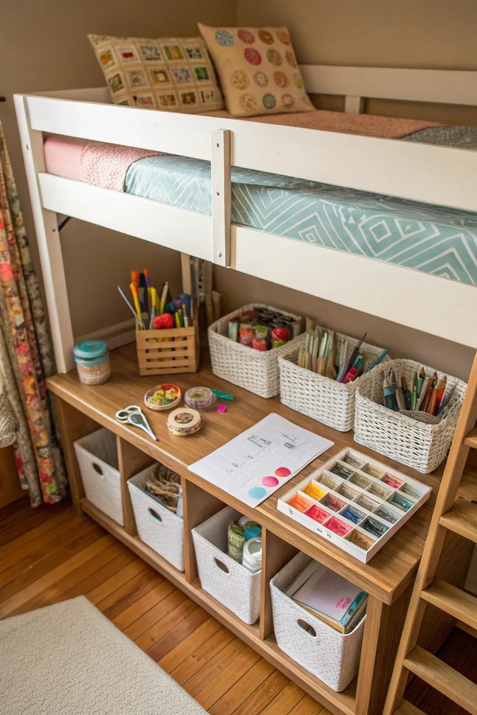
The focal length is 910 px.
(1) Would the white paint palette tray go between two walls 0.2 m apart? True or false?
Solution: false
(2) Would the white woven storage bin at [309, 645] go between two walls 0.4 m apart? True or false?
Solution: true
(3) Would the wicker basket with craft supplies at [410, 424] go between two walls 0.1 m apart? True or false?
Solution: false
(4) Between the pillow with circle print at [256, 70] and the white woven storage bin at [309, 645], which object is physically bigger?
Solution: the pillow with circle print
